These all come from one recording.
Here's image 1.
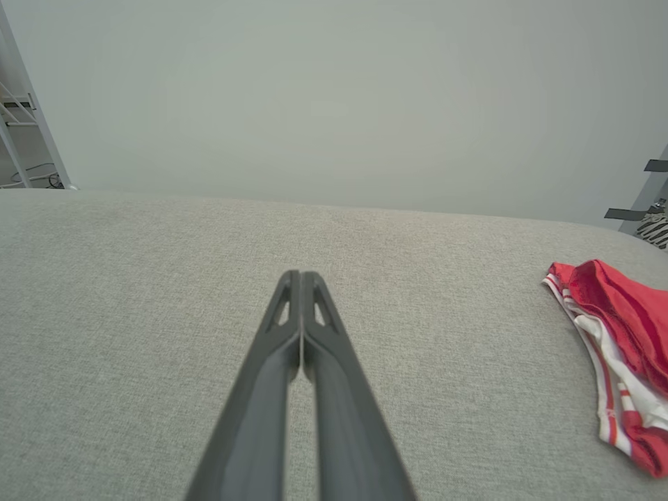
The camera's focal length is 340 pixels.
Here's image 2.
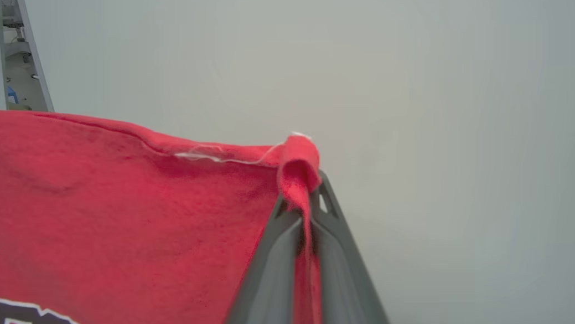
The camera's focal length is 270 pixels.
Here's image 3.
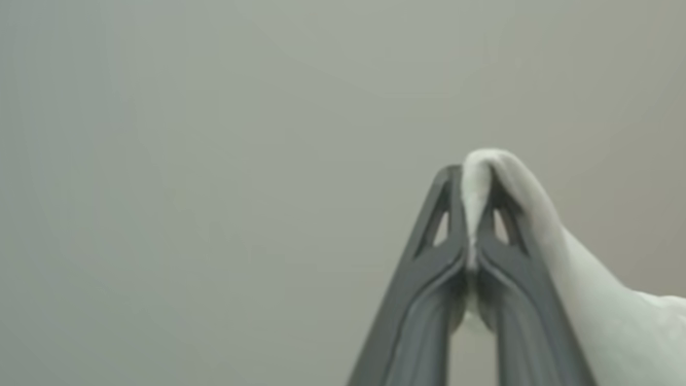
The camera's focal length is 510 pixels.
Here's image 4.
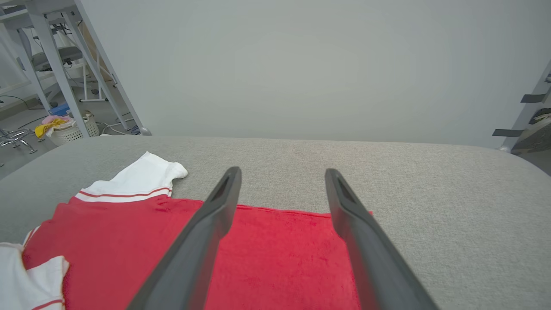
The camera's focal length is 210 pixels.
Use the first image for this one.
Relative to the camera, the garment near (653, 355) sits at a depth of 23.0cm.
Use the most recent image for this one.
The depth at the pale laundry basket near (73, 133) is 129.5cm.
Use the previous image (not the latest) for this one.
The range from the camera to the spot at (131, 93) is 47.4cm.
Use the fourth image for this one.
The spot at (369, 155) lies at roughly 37.1cm from the camera.
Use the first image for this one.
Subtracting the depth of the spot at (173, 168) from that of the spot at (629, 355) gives -46.7cm.
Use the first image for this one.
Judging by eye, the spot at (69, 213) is 40.9cm from the camera.
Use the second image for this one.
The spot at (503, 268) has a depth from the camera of 41.4cm.
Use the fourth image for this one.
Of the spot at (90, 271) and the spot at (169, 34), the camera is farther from the spot at (169, 34).
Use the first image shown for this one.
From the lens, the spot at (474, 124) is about 60.4cm away.
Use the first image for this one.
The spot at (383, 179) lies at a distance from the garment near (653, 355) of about 50.0cm.
